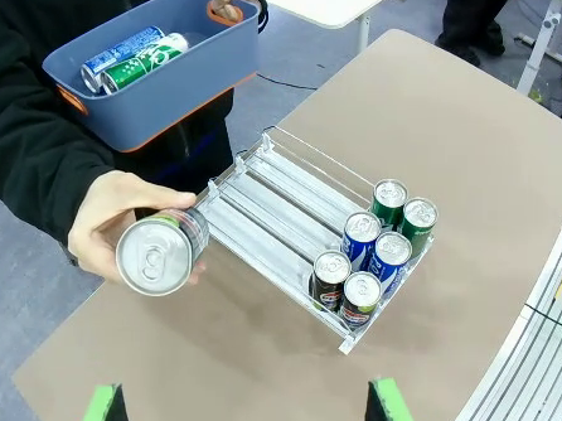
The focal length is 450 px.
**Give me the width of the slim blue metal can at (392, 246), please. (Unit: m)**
About 0.042 meters across.

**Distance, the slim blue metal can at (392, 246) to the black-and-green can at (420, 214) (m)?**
Looks like 0.071 meters.

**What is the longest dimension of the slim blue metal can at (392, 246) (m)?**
Probably 0.070 meters.

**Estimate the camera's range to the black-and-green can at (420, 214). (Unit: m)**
Maybe 0.621 meters.

